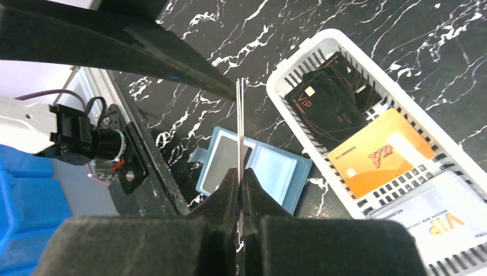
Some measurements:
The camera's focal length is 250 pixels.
Operator: What sign is the black VIP card at pixel (332,117)'s horizontal offset from centre if rightward counts as positive, negative or positive?
Robot: positive
Operator: If the picture stays fixed, which way must the frame move to put the black VIP card at pixel (332,117) in the centre, right or left?
Robot: right
